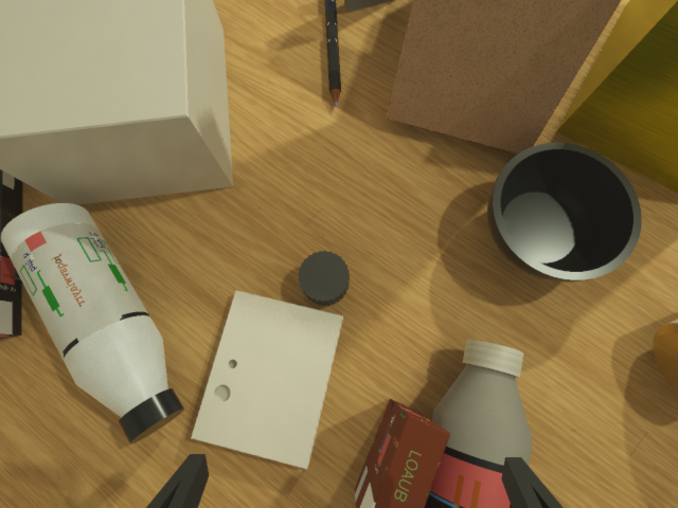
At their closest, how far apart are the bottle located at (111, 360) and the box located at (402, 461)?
10.4 cm
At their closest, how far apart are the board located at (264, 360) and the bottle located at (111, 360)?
0.8 cm
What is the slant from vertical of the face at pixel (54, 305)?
75°
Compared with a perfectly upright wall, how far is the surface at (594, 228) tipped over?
32°
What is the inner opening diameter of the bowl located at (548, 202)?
7.4 cm
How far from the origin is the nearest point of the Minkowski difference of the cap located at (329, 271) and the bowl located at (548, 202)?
8.6 cm
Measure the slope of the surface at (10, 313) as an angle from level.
90°
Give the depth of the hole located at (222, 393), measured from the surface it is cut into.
0.5 cm
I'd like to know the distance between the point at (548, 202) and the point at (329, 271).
15.0 cm
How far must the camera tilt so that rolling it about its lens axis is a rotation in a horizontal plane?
15°
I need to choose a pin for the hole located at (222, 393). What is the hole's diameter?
1.0 cm
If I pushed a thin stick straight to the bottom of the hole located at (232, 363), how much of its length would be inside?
0.6 cm
